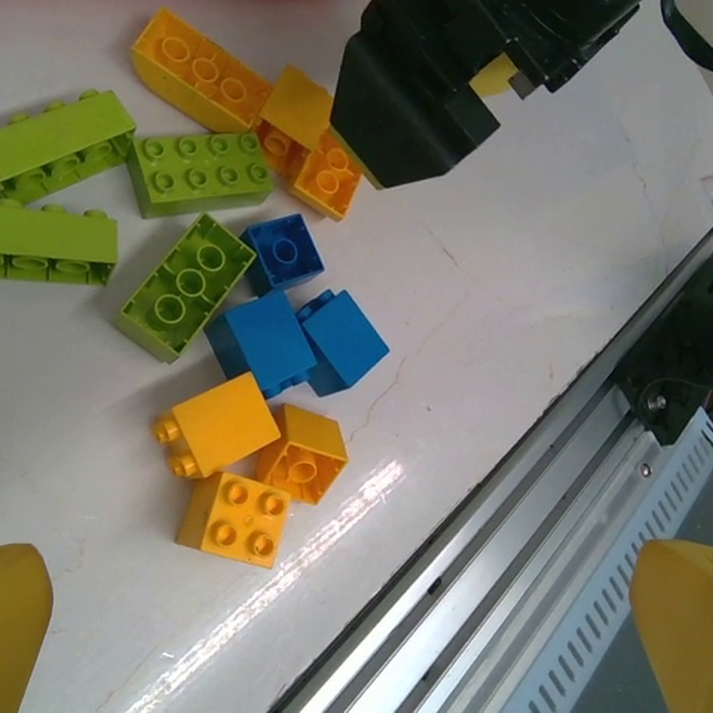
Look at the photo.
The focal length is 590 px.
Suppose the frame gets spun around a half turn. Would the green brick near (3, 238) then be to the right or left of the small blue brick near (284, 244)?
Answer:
Right
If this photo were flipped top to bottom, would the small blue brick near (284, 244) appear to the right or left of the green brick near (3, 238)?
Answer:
Right
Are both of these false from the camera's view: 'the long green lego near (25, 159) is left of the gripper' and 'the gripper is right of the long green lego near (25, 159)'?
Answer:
No
